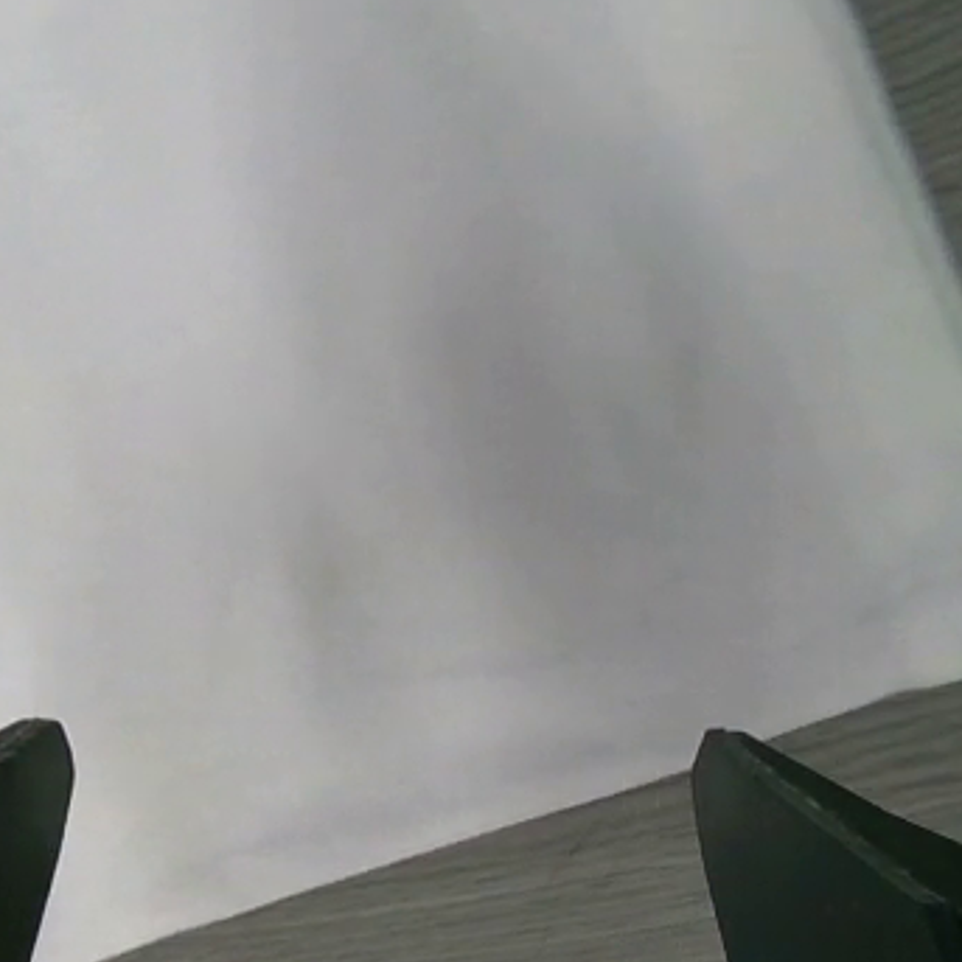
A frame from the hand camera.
the white t-shirt seen at (x=399, y=391) side-to-side offset from the gripper axis ... 0.3 cm to the right
the white t-shirt seen at (x=399, y=391) depth along approach from the jaw tips ... 8.3 cm
